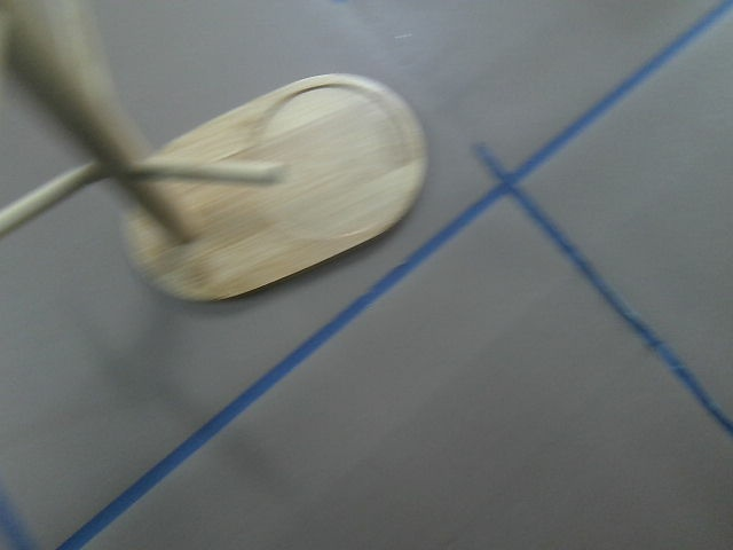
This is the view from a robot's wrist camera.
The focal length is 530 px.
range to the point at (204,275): 37.5 cm.
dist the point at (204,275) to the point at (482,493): 24.0 cm.
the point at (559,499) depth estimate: 35.2 cm.
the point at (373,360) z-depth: 36.9 cm.
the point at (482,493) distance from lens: 35.2 cm.
